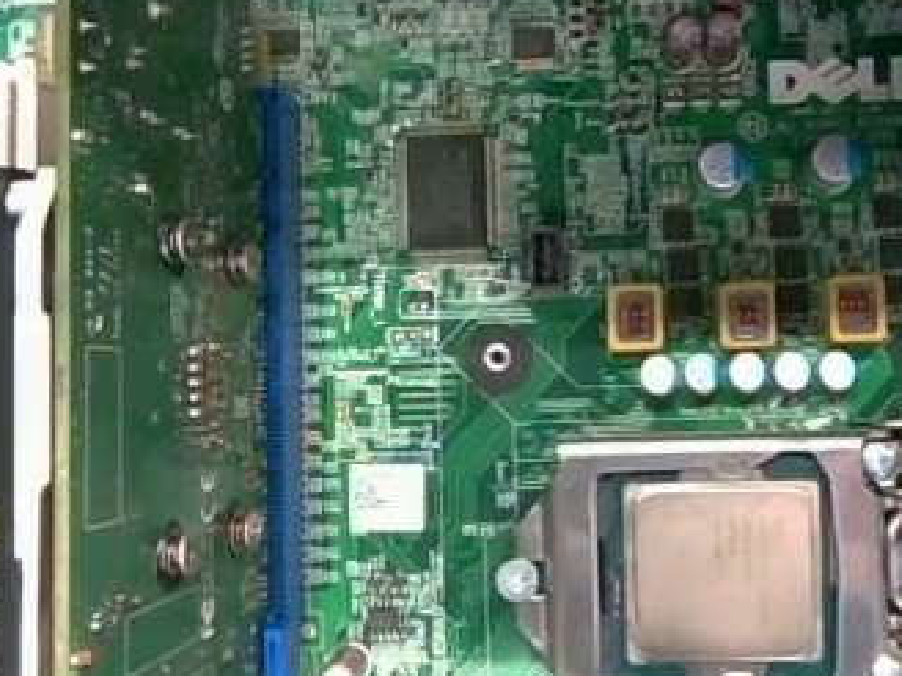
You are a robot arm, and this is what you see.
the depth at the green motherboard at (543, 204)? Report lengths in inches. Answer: Close to 7.5 in.
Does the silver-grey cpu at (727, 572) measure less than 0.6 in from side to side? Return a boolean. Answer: false
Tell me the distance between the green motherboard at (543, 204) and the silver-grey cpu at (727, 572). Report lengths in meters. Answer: About 0.070 m, straight-line.
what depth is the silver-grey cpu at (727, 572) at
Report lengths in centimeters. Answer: Its depth is about 18.0 cm.
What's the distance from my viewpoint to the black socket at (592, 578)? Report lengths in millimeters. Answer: 183 mm, roughly.
